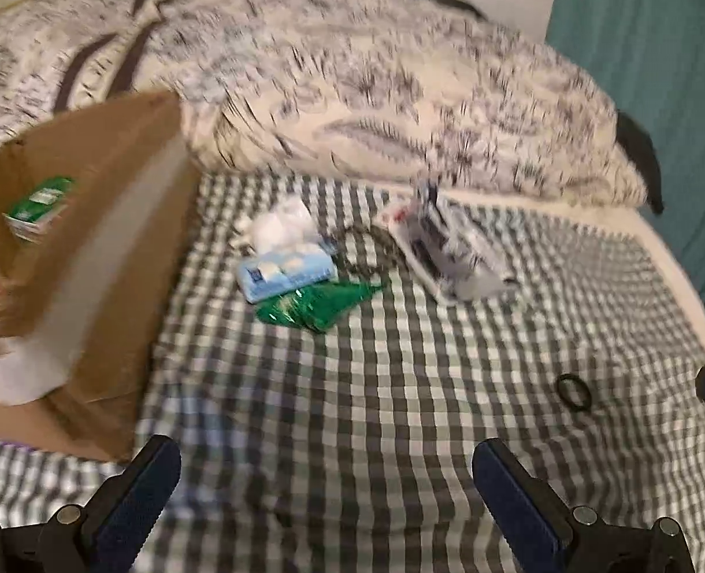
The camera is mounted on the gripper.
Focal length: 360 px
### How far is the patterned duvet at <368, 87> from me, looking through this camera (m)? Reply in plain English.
Measured from the camera, the patterned duvet at <368, 87> is 0.390 m away.

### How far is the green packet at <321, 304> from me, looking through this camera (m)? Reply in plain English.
Measured from the camera, the green packet at <321, 304> is 0.250 m away.

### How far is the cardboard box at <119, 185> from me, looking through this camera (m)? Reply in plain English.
Measured from the camera, the cardboard box at <119, 185> is 0.162 m away.

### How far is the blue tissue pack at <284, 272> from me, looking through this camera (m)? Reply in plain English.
Measured from the camera, the blue tissue pack at <284, 272> is 0.261 m away.

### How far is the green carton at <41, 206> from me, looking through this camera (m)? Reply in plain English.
Measured from the camera, the green carton at <41, 206> is 0.229 m away.

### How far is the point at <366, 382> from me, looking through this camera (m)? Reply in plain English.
Measured from the camera, the point at <366, 382> is 0.235 m away.

